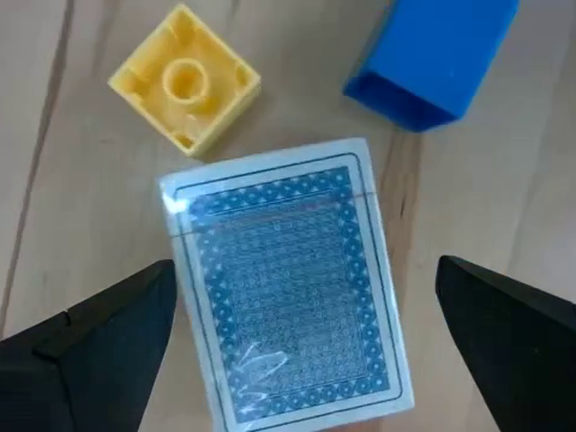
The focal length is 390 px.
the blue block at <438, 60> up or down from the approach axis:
up
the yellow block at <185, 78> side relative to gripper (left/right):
left
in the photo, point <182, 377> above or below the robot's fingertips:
below
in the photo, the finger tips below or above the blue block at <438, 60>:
below
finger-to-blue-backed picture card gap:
11 millimetres
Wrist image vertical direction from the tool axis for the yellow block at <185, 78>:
up
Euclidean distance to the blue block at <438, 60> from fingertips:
71 millimetres
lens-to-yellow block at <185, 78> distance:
116 millimetres
